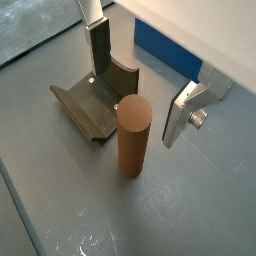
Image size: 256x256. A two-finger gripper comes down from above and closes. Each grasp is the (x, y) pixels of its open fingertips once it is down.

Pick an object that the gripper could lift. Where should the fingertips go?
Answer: [[109, 128], [157, 135]]

